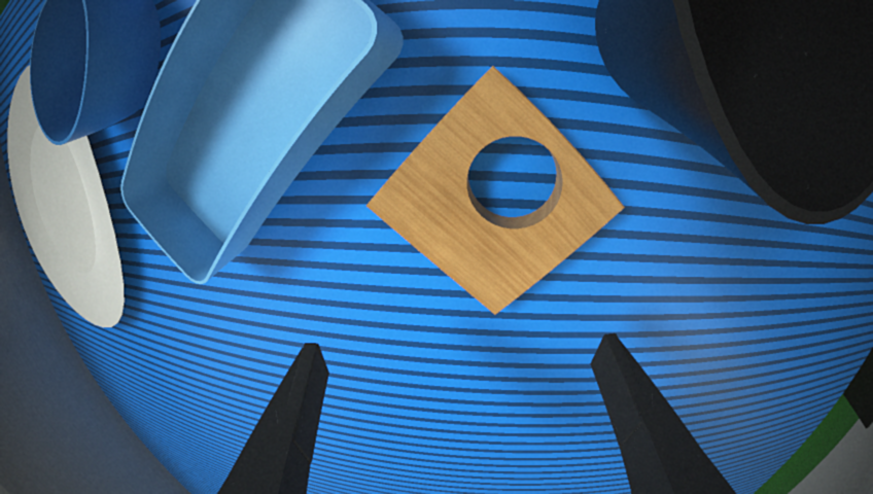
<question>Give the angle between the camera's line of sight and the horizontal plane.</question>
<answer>Approximately 63 degrees.</answer>
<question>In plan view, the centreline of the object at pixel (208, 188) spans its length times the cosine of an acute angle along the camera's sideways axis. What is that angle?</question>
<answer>Approximately 45 degrees.</answer>
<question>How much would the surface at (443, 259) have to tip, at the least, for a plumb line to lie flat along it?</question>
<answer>Approximately 90 degrees.</answer>
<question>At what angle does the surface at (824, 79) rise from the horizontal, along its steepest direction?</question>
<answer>Approximately 80 degrees.</answer>
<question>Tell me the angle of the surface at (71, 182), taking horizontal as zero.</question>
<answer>Approximately 0 degrees.</answer>
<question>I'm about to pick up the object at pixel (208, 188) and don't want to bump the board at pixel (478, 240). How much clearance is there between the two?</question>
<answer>Approximately 1.1 in.</answer>
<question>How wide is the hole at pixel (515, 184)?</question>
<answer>Approximately 1.4 in.</answer>
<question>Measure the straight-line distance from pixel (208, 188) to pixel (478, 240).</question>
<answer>Approximately 5.4 in.</answer>
